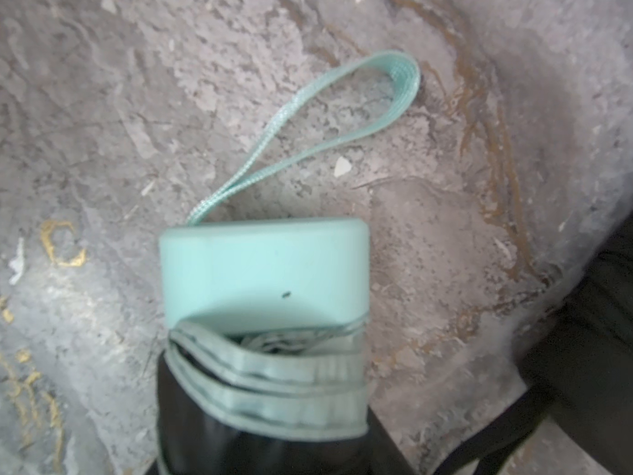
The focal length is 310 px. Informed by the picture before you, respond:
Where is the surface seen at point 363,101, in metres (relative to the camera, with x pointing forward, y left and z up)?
(0.098, -0.014, 0.039)

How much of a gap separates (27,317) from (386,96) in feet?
0.409

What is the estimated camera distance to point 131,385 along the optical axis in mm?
90

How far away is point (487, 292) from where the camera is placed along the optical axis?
0.392 feet

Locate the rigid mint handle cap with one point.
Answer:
(264, 266)

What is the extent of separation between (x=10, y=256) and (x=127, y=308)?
34 millimetres

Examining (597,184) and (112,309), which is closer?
(112,309)

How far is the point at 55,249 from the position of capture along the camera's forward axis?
0.262 ft

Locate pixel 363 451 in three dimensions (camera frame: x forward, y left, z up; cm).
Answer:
(6.7, -1.0, -4.3)

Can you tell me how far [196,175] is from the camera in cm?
8.8

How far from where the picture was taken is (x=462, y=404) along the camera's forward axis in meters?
0.123

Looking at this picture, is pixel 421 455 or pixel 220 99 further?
pixel 421 455

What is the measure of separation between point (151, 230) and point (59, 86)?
4.3cm

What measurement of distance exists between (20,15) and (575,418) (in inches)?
7.80

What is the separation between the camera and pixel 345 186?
0.100m

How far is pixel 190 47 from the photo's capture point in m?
0.084

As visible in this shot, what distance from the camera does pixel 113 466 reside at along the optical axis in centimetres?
9.1

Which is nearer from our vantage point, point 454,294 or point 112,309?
point 112,309
